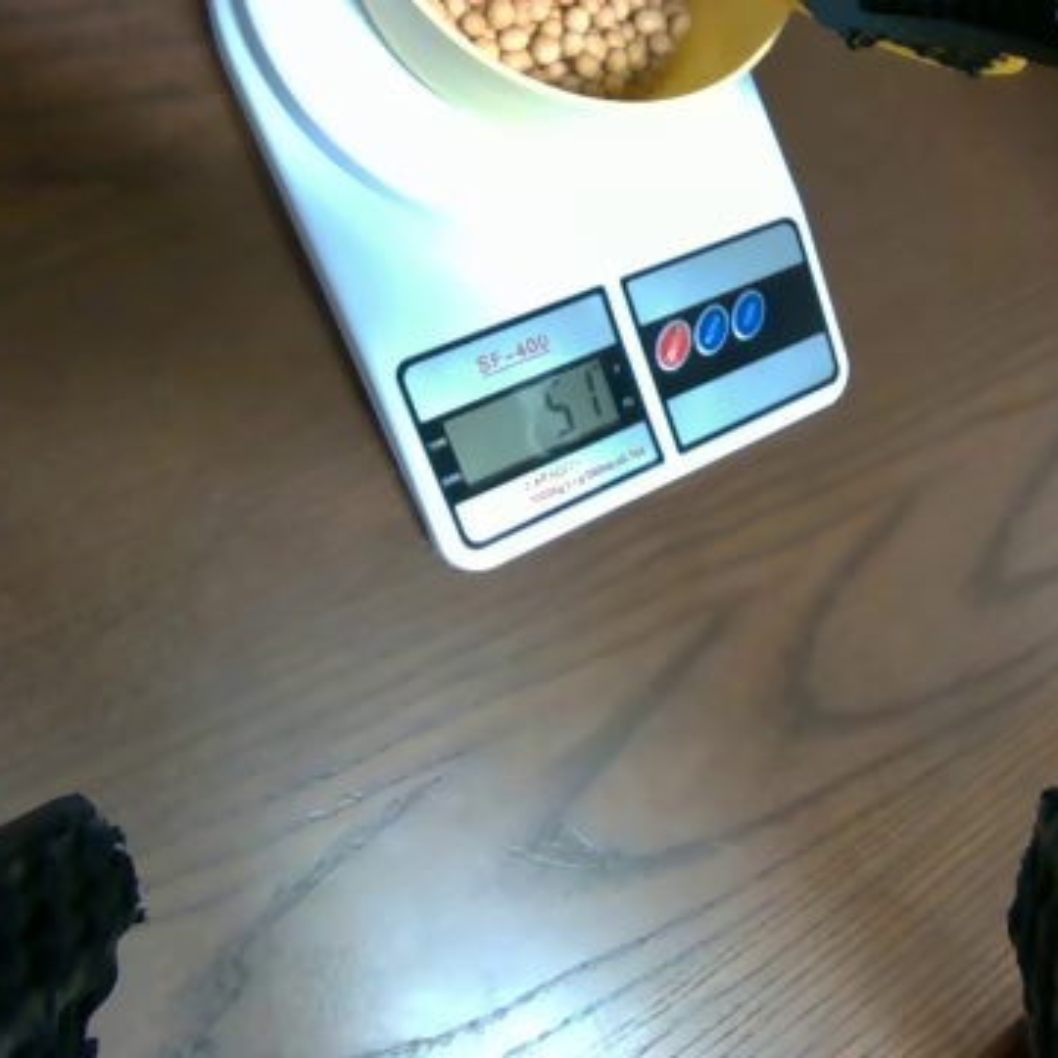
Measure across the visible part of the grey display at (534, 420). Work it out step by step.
Real span ≈ 5.0 cm
Opposite edges: (456, 452), (609, 391)
Span in the image = √((609 - 456)² + (452 - 391)²) = 165 px
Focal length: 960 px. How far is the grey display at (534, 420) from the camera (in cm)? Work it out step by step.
Distance from the camera = focal length × real span / span in the image = 960 × 5.0 / 165 = 29.1 cm
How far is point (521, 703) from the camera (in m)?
0.287
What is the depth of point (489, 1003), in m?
0.278
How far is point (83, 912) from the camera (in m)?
0.092
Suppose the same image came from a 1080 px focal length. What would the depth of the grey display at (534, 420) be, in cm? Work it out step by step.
Distance from the camera = focal length × real span / span in the image = 1080 × 5.0 / 165 = 32.7 cm
